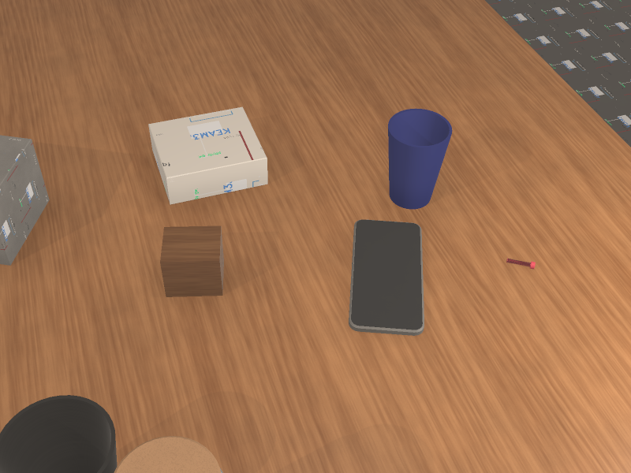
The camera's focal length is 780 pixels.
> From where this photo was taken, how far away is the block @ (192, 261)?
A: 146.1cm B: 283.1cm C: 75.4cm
C
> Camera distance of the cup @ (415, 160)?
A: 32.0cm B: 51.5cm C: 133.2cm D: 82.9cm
D
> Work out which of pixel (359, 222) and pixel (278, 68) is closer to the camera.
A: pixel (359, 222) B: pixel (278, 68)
A
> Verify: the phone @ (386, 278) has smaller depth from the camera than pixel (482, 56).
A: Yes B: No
A
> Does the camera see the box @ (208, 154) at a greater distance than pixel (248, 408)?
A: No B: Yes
B
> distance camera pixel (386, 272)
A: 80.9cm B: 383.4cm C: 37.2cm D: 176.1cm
A
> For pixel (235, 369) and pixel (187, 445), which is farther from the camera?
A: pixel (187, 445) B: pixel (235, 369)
B
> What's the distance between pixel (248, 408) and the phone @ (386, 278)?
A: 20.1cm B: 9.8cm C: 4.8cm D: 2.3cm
A
